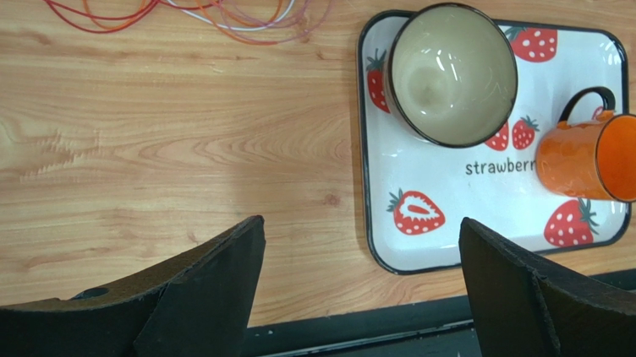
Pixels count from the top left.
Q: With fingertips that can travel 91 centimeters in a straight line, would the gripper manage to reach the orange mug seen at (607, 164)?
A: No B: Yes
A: B
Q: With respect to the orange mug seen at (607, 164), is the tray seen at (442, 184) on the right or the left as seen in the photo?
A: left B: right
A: A
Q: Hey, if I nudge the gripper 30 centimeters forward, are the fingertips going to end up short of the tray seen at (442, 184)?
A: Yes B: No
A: B
